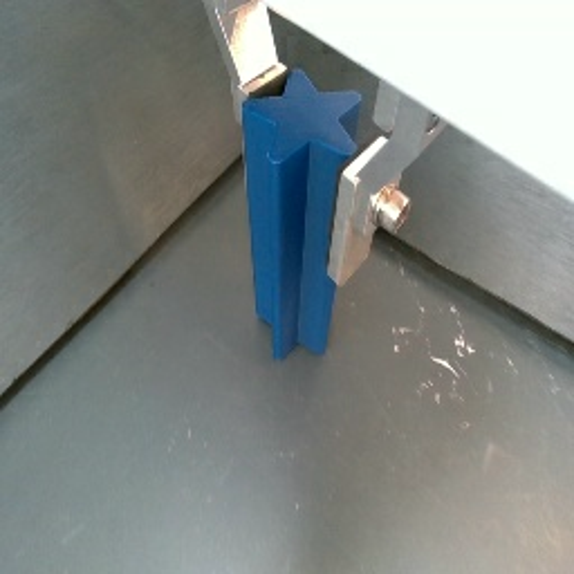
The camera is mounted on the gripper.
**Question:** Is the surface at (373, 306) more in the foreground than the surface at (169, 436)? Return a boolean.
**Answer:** false

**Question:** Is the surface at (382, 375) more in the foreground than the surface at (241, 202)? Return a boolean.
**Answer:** true

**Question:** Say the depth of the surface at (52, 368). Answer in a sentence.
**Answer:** The camera is separated from the surface at (52, 368) by 19.8 cm.

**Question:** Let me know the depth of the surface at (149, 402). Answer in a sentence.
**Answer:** The z-distance from the camera to the surface at (149, 402) is 18.5 cm.

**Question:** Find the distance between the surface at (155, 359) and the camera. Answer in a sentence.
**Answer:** The surface at (155, 359) is at a depth of 19.7 cm.

